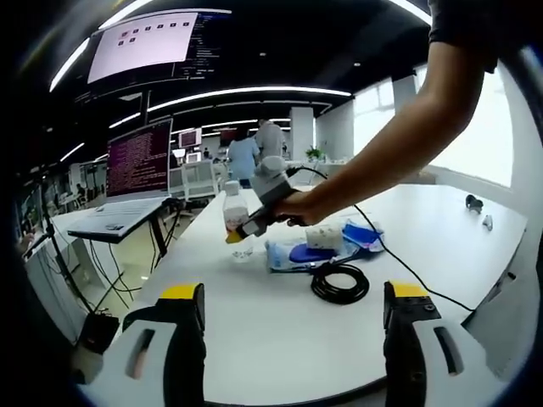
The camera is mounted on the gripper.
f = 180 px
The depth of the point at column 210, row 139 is 541 cm.
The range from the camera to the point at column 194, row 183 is 237 cm.
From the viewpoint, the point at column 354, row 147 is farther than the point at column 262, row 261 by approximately 402 cm.
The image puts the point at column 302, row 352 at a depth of 19 cm.
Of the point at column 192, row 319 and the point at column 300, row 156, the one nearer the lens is the point at column 192, row 319.
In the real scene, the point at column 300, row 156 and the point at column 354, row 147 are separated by 206 cm, point to point.
